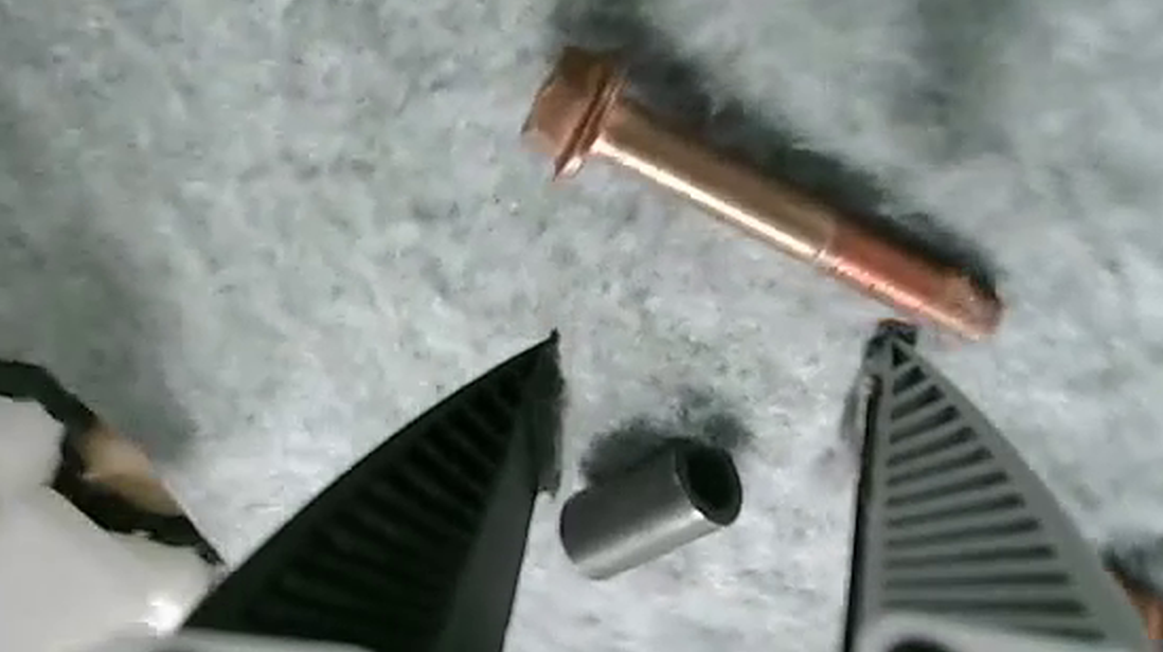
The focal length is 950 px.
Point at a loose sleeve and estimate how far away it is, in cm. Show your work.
Pixel: (651, 502)
Edges: (627, 459), (670, 551)
Size in the image = √((670 - 627)² + (551 - 459)²) = 102 px
Actual size ≈ 1.8 cm
Distance from the camera = focal length × actual size / size in the image = 950 × 1.8 / 102 = 16.8 cm
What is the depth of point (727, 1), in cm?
12.4
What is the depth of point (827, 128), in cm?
13.0
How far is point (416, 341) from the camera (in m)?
0.17
